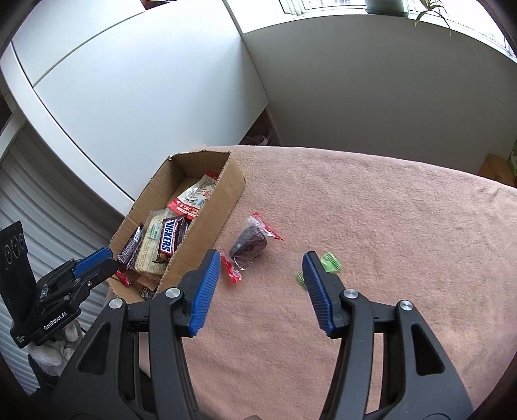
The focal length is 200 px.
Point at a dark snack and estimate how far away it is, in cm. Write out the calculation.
Position in the image: (252, 241)
Opposite edges: (233, 261), (262, 230)
Size in pixels = √((262 − 233)² + (261 − 230)²) = 42 px
Real size ≈ 4.9 cm
Depth = focal length × real size / size in pixels = 200 × 4.9 / 42 = 23.3 cm
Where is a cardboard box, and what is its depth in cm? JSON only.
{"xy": [182, 169], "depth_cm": 38.1}
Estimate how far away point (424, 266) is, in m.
0.155
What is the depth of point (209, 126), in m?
0.523
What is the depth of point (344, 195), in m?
0.245
